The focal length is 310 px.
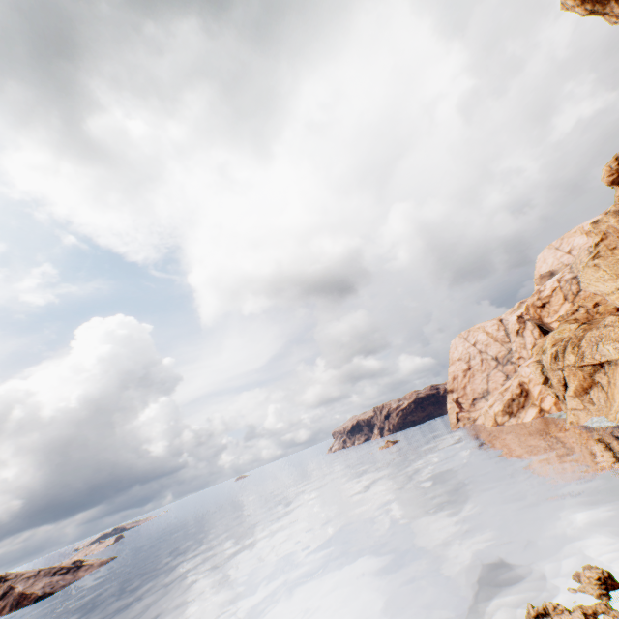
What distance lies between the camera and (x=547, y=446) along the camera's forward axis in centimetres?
4597

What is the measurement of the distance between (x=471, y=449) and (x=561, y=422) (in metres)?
16.4

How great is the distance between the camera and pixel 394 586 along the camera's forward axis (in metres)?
26.1

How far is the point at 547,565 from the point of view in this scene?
2142 cm

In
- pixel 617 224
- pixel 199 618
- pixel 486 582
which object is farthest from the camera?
pixel 617 224

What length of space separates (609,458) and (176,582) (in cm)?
6443

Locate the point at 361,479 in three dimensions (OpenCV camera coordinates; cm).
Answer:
(1271, 4168, 7600)

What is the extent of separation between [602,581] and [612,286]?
51143 millimetres

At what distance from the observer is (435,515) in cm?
3694

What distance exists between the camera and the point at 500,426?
73.7 m

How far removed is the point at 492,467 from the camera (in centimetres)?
4625

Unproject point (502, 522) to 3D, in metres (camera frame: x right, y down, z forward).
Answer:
(18.37, 20.31, 29.47)

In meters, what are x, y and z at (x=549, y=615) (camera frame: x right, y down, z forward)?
(12.98, 16.54, 16.72)

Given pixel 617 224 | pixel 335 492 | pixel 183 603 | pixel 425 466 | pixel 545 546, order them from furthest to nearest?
pixel 335 492 > pixel 425 466 > pixel 617 224 > pixel 183 603 > pixel 545 546

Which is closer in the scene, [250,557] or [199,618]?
[199,618]

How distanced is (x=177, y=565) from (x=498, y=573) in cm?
6568

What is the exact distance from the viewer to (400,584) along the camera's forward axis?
26.0 metres

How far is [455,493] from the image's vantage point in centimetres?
4172

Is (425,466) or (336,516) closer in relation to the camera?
(336,516)

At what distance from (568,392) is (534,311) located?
28.8 meters

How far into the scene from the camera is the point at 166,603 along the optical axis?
1718 inches

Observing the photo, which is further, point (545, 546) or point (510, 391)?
point (510, 391)

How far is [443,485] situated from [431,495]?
381 centimetres
